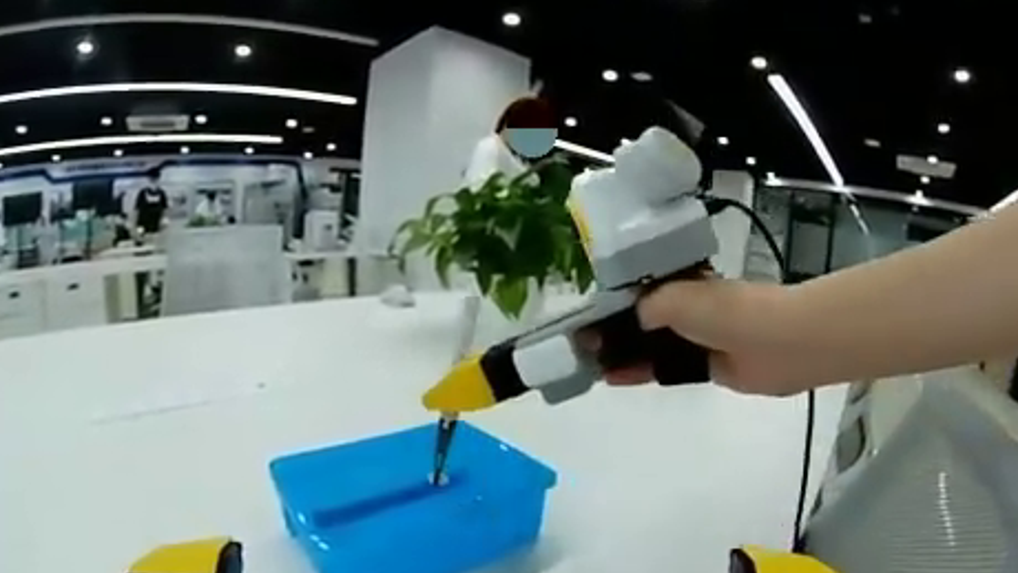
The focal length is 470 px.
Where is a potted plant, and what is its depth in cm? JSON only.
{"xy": [505, 228], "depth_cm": 74.4}
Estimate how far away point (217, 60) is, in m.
3.318
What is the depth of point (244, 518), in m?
0.299
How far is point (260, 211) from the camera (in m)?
4.669
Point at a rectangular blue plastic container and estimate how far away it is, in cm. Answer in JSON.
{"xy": [437, 527], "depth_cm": 24.6}
